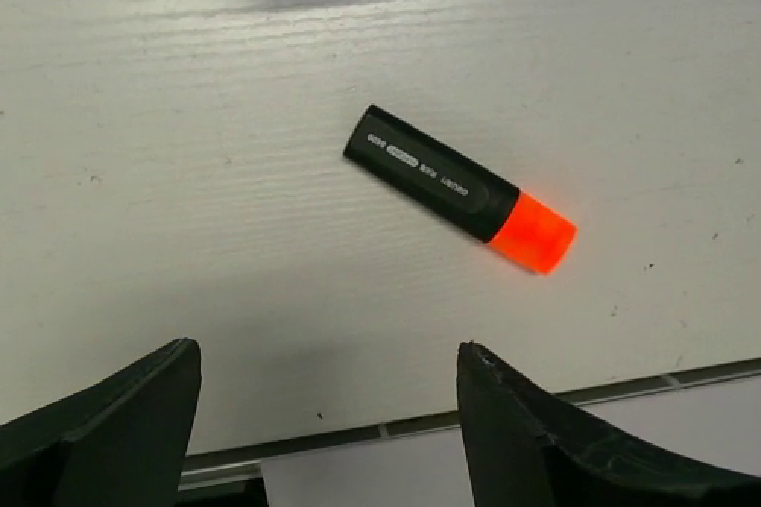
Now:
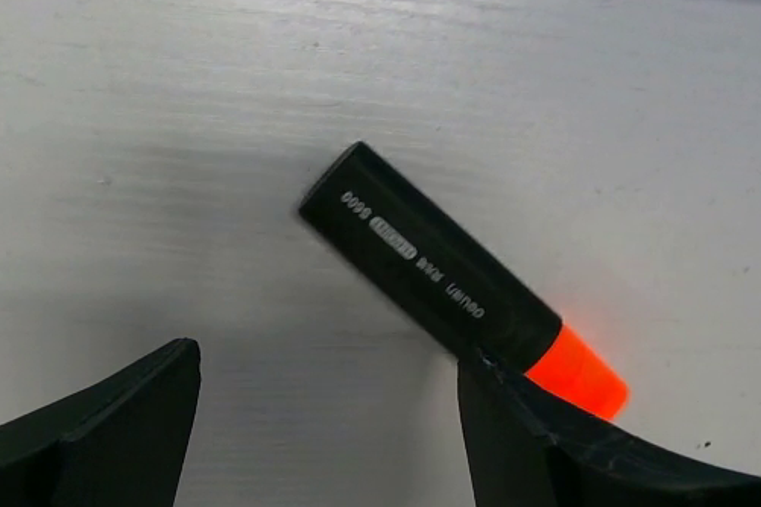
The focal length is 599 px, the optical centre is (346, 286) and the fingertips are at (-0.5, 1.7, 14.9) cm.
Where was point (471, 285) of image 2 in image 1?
[456, 176]
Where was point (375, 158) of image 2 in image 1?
[383, 112]
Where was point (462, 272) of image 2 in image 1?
[449, 169]
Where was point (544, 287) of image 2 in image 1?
[505, 171]
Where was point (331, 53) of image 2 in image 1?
[344, 58]
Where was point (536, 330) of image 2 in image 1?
[503, 197]
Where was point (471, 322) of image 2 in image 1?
[460, 198]
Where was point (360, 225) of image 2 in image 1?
[381, 152]
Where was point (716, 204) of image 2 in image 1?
[605, 98]
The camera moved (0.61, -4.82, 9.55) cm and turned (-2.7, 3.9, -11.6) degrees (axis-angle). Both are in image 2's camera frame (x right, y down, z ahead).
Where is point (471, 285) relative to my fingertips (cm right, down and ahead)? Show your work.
Match in image 1: (456, 176)
Lens distortion: small
Corrected for the turn = (456, 176) rotated by (2.7, -3.9, 11.6) degrees = (438, 168)
Disparity in y = 168 - 285 = -117 px
Pixels from centre = 168 - 286 = -118 px
Depth = (focal length · move down - pixels from centre · move ahead) / disparity = (599 · (-4.82) - (-118) · 9.55) / (-117) = (-2887.18 - (-1126.9)) / (-117) = -1760.28 / (-117) = 15.0 cm
Right of the camera = (x - centre x) · depth / focal length = (471 - 346) · 15.0 / 599 = 3.1 cm
Down from the camera = (y - centre y) · depth / focal length = (285 - 286) · 15.0 / 599 = 0.0 cm
Offset = (right, down, depth) - fingertips = (3.1, 0.0, 15.0) - (-0.5, 1.7, 14.9) = (3.6, -1.7, 0.1) cm
If I closed now, would that point be between the fingertips? maybe
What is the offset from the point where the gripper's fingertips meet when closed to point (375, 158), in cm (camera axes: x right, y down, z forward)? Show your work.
Match in image 1: (383, 112)
Lens distortion: small
Corrected for the turn = (383, 112) rotated by (2.7, -3.9, 11.6) degrees = (380, 89)
Disparity in y = 89 - 158 = -69 px
Pixels from centre = 89 - 286 = -197 px
Depth = (focal length · move down - pixels from centre · move ahead) / disparity = (599 · (-4.82) - (-197) · 9.55) / (-69) = (-2887.18 - (-1881.35)) / (-69) = -1005.83 / (-69) = 14.6 cm
Right of the camera = (x - centre x) · depth / focal length = (375 - 346) · 14.6 / 599 = 0.7 cm
Down from the camera = (y - centre y) · depth / focal length = (158 - 286) · 14.6 / 599 = -3.1 cm
Offset = (right, down, depth) - fingertips = (0.7, -3.1, 14.6) - (-0.5, 1.7, 14.9) = (1.2, -4.8, -0.3) cm
If I closed now, would that point be between the fingertips? no
